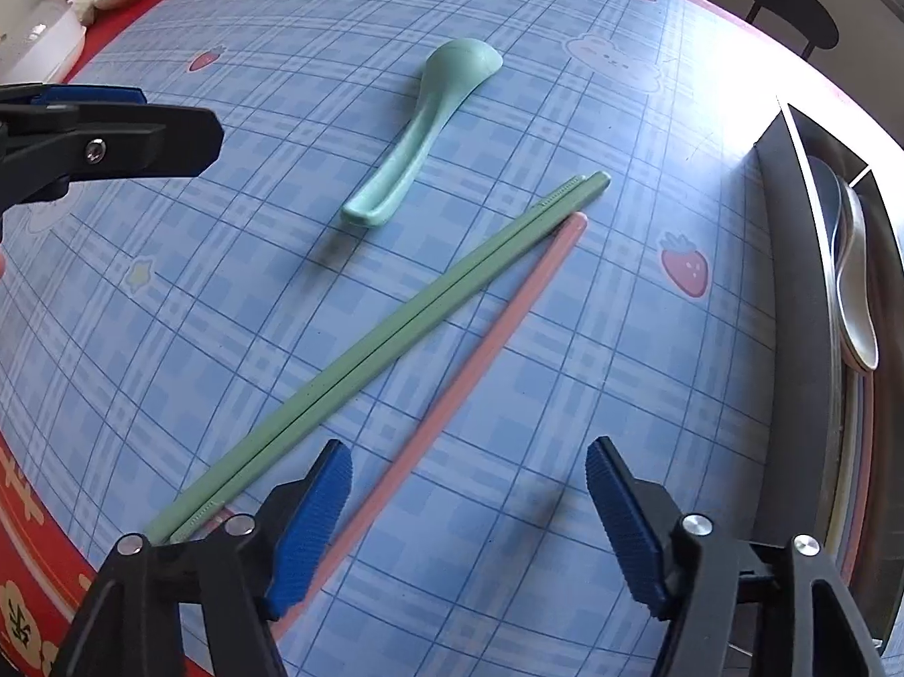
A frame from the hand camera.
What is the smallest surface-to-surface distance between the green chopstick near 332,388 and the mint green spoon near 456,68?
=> 1.0 inches.
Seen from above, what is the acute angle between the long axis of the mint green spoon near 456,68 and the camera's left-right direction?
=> 65 deg.
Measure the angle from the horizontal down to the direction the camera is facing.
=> 71 deg.
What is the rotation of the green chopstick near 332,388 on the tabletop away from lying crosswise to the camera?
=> 42 deg.
